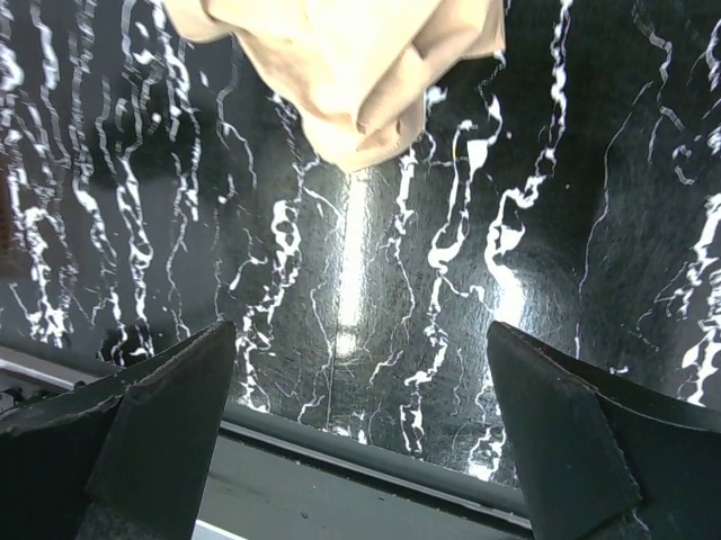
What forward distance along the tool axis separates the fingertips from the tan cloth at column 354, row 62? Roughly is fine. 0.17 meters.
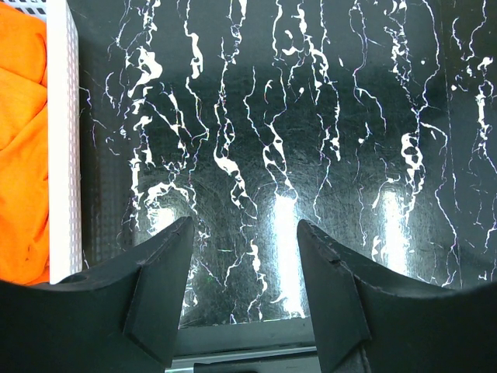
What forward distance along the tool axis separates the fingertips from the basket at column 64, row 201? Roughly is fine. 0.05 meters.
